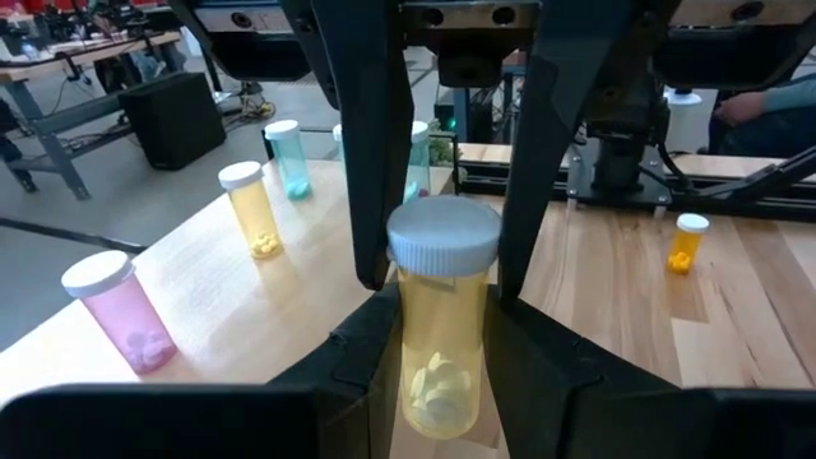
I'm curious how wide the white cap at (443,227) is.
1 inch
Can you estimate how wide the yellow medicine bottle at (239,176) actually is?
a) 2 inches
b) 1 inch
b
